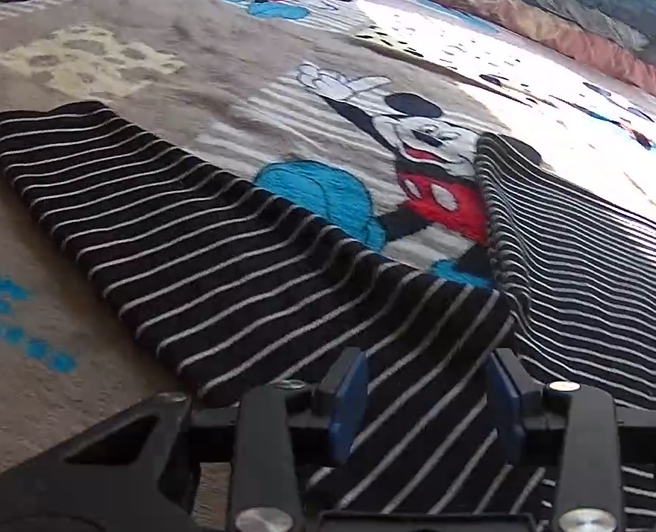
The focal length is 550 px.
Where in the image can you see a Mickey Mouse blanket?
[145, 115]

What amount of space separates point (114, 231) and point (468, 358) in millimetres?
168

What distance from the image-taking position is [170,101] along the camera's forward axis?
0.376 metres

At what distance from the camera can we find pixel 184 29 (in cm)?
50.9

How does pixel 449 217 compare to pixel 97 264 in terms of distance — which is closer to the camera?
pixel 97 264

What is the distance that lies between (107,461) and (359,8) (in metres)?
0.897

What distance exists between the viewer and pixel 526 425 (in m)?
0.096

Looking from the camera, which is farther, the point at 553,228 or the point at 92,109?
the point at 553,228

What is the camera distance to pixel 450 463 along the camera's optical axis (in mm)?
186

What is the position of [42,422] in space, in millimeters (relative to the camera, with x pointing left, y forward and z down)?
(100, 165, 54)

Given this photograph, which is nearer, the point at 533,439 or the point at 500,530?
the point at 500,530

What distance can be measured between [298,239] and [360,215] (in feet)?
0.204

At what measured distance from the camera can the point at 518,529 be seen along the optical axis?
0.060m

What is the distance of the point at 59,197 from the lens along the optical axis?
246mm

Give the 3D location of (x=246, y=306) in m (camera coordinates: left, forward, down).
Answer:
(0.034, 0.225, 0.016)

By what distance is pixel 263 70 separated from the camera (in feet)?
1.560

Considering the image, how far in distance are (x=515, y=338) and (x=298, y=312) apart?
0.324 ft

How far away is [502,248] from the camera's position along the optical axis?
297mm
